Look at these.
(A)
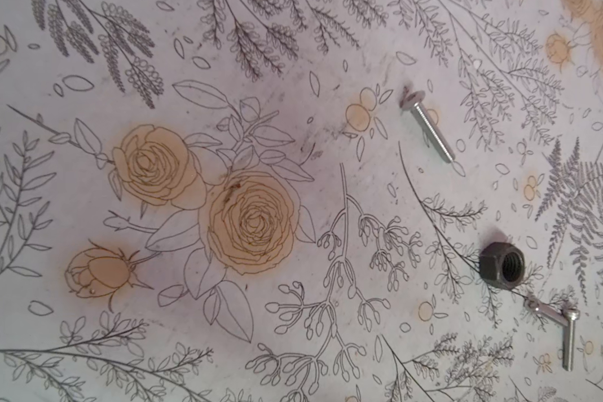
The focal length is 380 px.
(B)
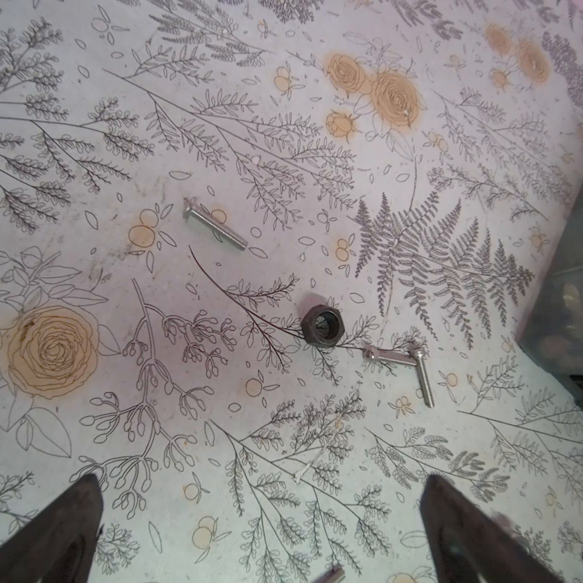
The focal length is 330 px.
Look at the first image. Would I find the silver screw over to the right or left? Right.
